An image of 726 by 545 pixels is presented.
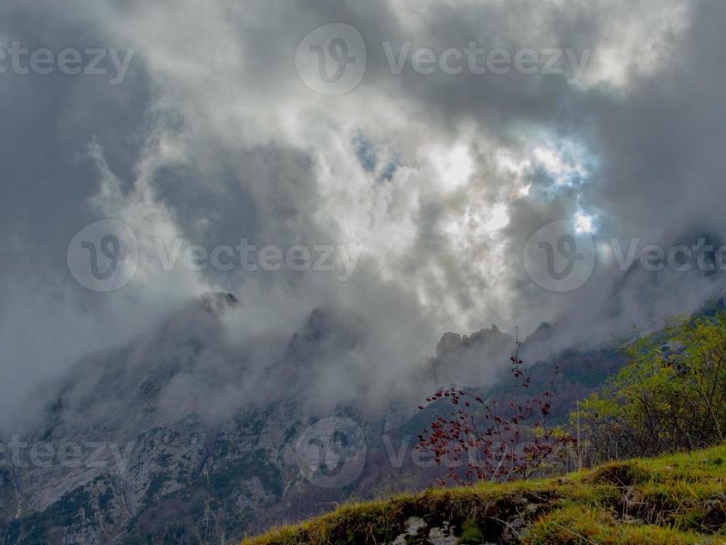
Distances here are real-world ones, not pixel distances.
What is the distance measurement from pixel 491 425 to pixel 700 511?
8.26 m

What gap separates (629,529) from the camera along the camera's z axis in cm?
481

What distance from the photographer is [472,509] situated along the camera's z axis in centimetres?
607

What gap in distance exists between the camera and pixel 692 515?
4930 mm

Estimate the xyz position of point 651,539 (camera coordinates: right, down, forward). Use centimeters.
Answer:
(246, 227, 453)

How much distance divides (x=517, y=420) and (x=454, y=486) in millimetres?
2946

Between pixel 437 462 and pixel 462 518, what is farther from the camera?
pixel 437 462

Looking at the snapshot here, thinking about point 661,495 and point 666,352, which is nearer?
point 661,495

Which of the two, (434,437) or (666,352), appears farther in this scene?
(666,352)

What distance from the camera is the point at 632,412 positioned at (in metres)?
13.3

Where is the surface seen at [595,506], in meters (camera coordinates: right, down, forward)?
(2.43, 2.44, 5.58)

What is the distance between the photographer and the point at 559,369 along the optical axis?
12.5m

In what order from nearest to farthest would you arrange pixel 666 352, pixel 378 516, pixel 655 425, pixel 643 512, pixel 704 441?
pixel 643 512 → pixel 378 516 → pixel 704 441 → pixel 655 425 → pixel 666 352

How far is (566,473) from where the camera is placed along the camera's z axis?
26.9 feet

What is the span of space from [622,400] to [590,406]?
2.54 metres

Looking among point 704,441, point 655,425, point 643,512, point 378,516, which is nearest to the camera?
point 643,512

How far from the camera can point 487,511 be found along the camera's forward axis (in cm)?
596

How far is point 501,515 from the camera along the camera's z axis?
5.90 meters

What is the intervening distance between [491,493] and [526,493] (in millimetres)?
381

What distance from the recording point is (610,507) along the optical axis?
5508mm

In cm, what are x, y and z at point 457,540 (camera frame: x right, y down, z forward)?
(104, 288, 585)

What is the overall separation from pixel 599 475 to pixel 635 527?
1.23 m

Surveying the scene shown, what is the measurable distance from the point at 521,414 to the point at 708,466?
16.3ft
